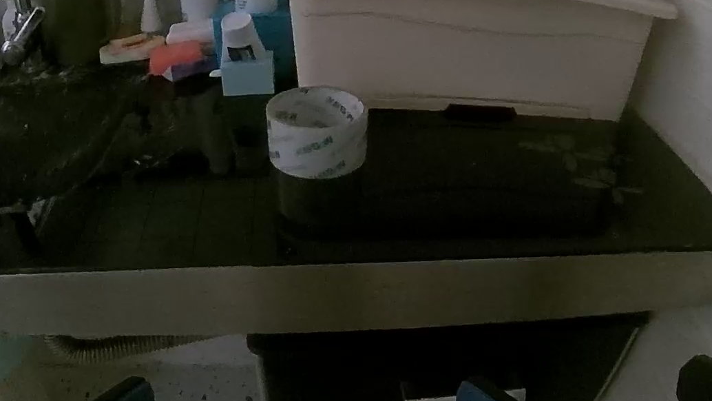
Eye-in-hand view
Which would take less wrapping paper to cover completely, the tape roll located at 317,129 or the white storage box located at 401,23?
[1] the white storage box
[2] the tape roll
-> [2] the tape roll
Which is less likely to get stuck when fed through a small hole, the white storage box located at 401,23 or the tape roll located at 317,129?
[1] the tape roll
[2] the white storage box
-> [1] the tape roll
